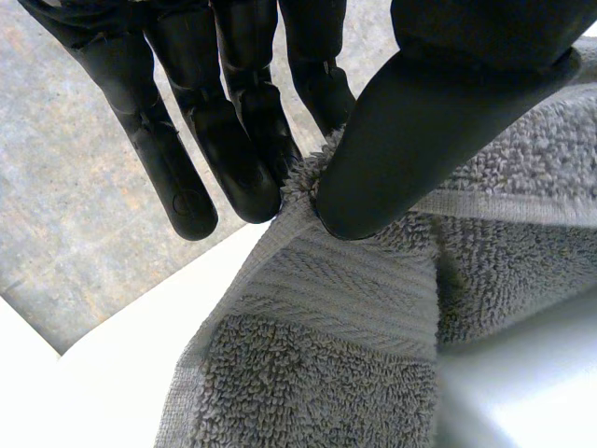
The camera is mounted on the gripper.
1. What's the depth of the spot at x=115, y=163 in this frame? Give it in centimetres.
61.4 centimeters
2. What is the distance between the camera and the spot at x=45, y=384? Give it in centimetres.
53.0 centimeters
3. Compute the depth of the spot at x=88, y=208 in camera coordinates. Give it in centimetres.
61.3 centimeters
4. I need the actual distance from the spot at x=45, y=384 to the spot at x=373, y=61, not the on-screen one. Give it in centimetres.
78.6 centimeters
